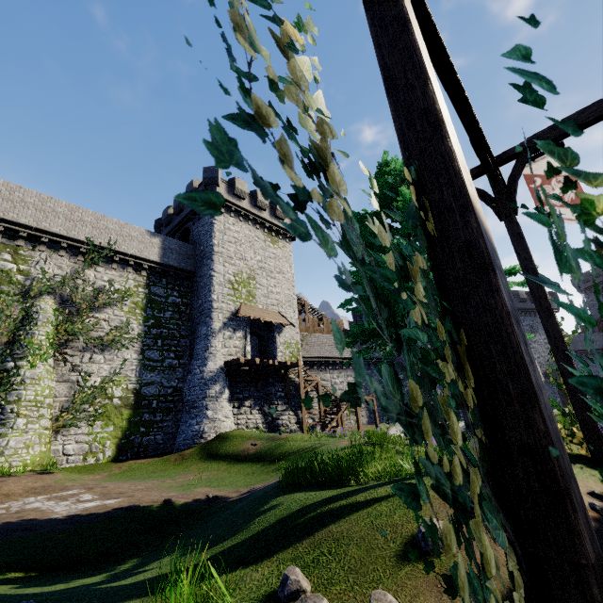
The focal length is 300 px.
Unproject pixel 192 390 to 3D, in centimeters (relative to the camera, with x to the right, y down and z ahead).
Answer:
(-751, 614, 2080)

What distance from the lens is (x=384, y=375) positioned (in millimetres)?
833

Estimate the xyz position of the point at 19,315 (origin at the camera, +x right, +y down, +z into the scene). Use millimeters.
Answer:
(-15867, 768, 16953)

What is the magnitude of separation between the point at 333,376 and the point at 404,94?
109 feet

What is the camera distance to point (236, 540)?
4.29 m

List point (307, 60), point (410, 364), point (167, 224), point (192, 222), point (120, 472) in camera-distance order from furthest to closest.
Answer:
1. point (167, 224)
2. point (192, 222)
3. point (120, 472)
4. point (307, 60)
5. point (410, 364)

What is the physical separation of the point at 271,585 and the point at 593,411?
616cm

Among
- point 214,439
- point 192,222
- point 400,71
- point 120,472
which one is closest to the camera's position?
point 400,71

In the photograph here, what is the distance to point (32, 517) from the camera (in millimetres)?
8031

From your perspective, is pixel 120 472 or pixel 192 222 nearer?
pixel 120 472

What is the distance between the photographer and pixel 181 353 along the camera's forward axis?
23.4 meters

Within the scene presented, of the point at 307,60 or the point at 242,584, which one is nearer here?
the point at 307,60

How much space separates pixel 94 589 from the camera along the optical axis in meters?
3.77

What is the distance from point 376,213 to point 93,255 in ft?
63.9

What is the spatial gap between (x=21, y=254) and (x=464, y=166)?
24118mm

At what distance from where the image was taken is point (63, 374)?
1778cm

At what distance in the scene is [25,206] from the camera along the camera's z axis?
18.5 meters

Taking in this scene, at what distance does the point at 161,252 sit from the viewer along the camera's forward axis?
24.1 m

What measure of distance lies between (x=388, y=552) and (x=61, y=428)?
20.6m

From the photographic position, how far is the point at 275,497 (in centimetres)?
571

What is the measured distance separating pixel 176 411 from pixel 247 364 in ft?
19.7

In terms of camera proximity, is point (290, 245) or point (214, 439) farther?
point (290, 245)

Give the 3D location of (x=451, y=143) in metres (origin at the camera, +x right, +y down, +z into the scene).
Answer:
(0.78, -0.82, 1.56)
